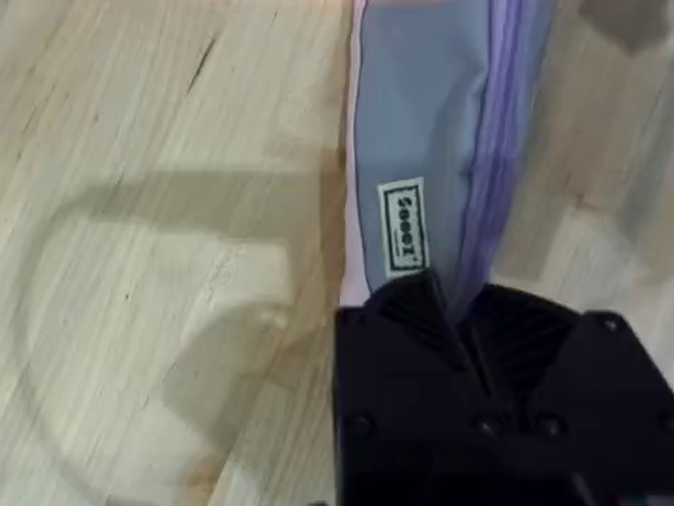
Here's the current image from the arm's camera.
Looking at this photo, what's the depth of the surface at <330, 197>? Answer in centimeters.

26.4 centimeters.

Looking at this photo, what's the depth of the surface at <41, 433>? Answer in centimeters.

23.8 centimeters.

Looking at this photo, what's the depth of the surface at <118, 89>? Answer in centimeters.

25.1 centimeters.

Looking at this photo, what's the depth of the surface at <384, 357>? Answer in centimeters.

14.6 centimeters.

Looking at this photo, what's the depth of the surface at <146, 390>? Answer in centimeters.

24.6 centimeters.

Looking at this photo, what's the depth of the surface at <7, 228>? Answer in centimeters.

24.1 centimeters.

